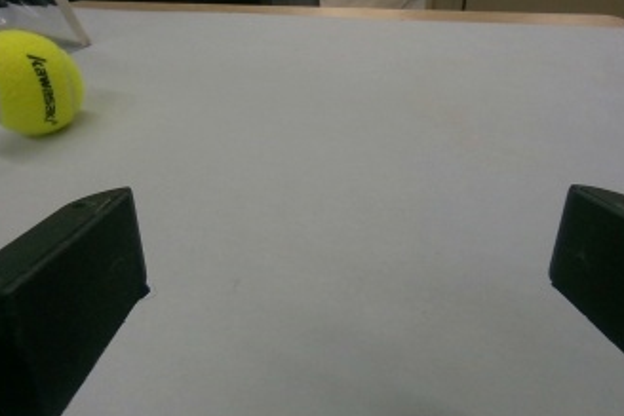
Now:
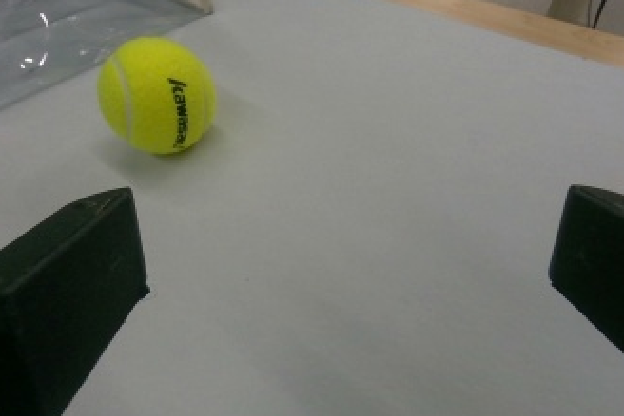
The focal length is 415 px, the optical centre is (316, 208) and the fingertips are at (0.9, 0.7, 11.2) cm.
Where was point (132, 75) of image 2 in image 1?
out of view
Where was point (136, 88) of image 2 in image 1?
out of view
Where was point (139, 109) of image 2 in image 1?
[2, 82]
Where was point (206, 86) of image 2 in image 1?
[67, 64]
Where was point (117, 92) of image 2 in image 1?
out of view
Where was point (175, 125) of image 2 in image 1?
[41, 96]
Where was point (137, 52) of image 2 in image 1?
out of view
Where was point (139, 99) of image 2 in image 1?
[0, 73]
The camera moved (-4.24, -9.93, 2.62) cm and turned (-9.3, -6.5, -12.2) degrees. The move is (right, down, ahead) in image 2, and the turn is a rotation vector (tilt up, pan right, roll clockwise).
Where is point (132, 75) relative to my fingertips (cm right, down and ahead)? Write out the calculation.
Same point in image 1: out of view, so can't triangulate
Depth ≈ 22.2 cm
Right of the camera ≈ -10.0 cm
Down from the camera ≈ -7.2 cm
Offset = (right, down, depth) − fingertips = (-10.0, -7.2, 22.2) − (0.9, 0.7, 11.2) = (-10.9, -7.9, 11.0) cm
Between the fingers? no
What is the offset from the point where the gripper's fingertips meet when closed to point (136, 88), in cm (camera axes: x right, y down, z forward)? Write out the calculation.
Same point in image 1: out of view, so can't triangulate
Depth ≈ 22.1 cm
Right of the camera ≈ -9.7 cm
Down from the camera ≈ -6.5 cm
Offset = (right, down, depth) − fingertips = (-9.7, -6.5, 22.1) − (0.9, 0.7, 11.2) = (-10.6, -7.2, 10.9) cm
Between the fingers? no
